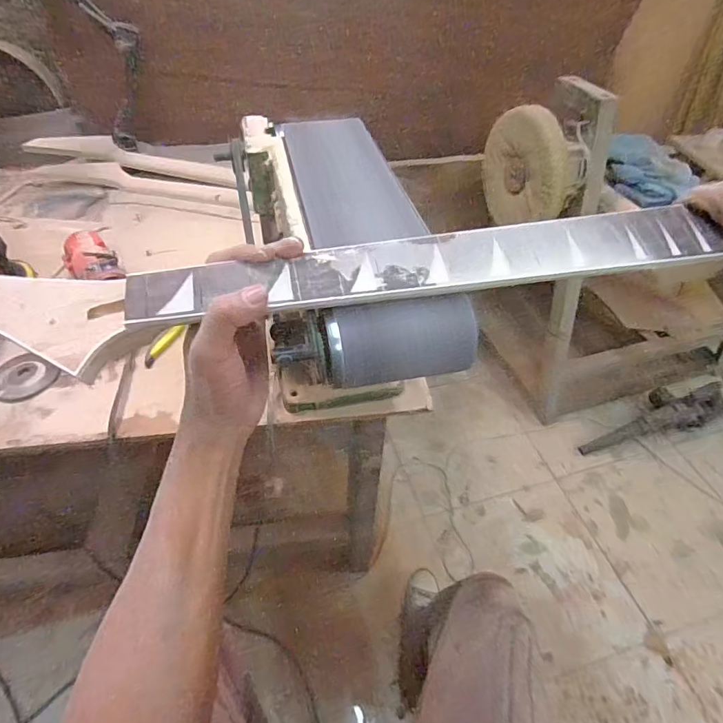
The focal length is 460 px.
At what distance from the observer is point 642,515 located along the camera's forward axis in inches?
49.55

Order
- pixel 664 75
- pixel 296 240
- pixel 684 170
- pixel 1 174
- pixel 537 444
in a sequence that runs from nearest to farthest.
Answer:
pixel 296 240
pixel 1 174
pixel 684 170
pixel 537 444
pixel 664 75

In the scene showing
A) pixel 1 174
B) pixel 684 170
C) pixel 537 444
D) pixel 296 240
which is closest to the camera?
pixel 296 240

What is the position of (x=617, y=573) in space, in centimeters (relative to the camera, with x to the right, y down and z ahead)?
(61.0, 50.8, 116.4)

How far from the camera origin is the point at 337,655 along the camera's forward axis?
1.04 m

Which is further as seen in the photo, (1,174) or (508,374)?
(508,374)

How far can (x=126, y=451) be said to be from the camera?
57.0cm

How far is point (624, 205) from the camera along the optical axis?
43.64 inches

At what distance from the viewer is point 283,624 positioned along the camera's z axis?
3.437ft

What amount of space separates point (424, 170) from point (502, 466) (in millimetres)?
885

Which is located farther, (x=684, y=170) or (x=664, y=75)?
(x=664, y=75)

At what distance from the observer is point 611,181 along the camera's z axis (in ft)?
3.75

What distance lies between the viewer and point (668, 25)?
144.9cm

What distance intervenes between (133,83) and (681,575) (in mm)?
1681

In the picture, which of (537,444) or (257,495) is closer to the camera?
(257,495)

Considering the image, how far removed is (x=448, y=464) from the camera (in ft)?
4.37

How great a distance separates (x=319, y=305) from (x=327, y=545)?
3.194 ft

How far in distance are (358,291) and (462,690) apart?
1.659 ft

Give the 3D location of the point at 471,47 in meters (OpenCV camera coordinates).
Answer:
(0.273, -0.782, 1.139)

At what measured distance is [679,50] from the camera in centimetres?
145.9

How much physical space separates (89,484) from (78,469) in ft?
0.08

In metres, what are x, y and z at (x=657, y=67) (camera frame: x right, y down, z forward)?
(0.963, -0.963, 1.530)

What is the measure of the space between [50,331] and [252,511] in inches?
38.25
